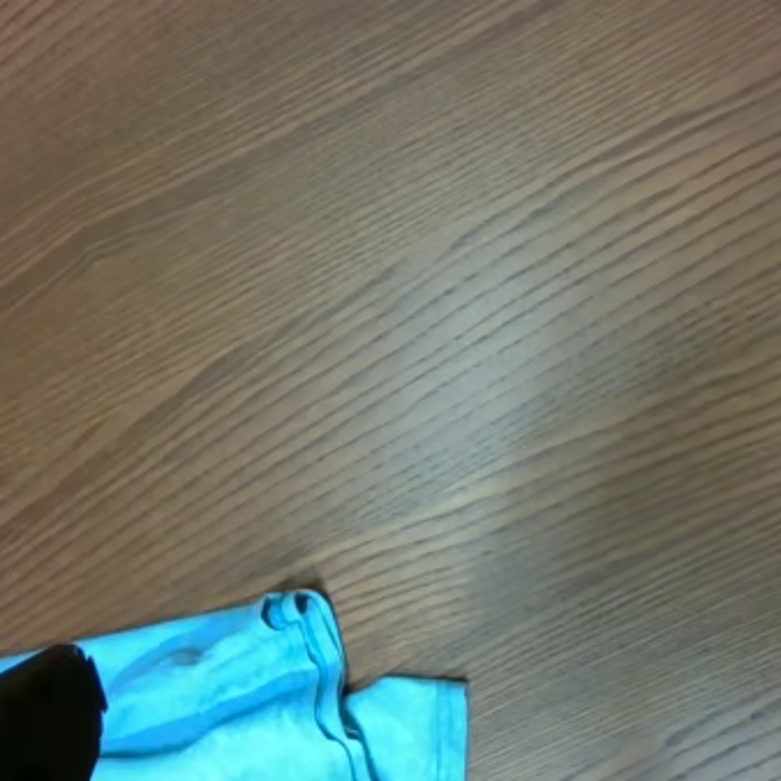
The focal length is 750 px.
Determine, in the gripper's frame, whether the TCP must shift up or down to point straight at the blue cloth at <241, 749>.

down

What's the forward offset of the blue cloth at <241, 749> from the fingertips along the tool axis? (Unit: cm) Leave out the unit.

22.3

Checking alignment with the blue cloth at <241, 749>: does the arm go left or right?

left

